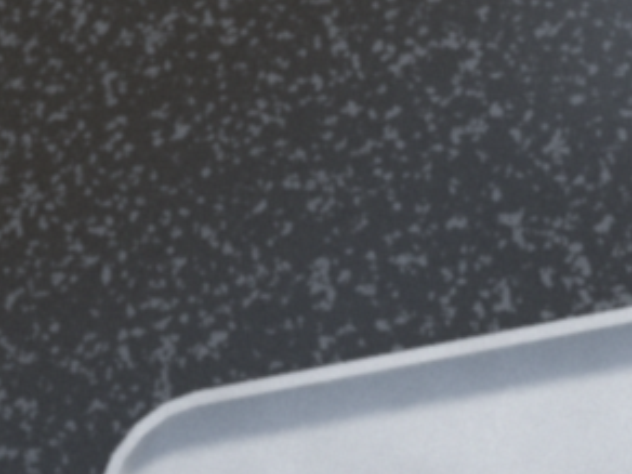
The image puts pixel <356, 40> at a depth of 33.5cm.
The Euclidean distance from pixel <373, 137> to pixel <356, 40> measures 4.5cm.
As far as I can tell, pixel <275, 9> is 35.4cm from the camera.
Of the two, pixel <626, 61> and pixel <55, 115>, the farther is pixel <55, 115>.
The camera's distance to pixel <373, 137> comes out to 31.8cm.
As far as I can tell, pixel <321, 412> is 28.7cm from the camera.
